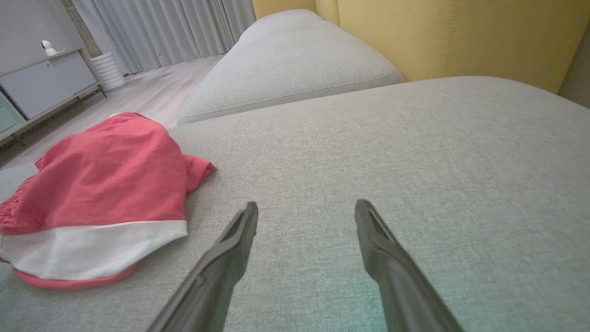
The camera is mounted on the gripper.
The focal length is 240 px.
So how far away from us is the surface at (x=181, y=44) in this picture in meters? 3.42 metres.
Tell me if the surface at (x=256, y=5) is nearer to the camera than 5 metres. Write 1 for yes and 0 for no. 1
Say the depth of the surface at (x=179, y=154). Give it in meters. 0.20 metres.
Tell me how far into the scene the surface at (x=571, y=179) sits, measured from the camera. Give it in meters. 0.16 metres.
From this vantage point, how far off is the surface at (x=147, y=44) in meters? 3.40 metres.
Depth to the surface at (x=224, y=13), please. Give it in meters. 3.25 metres.
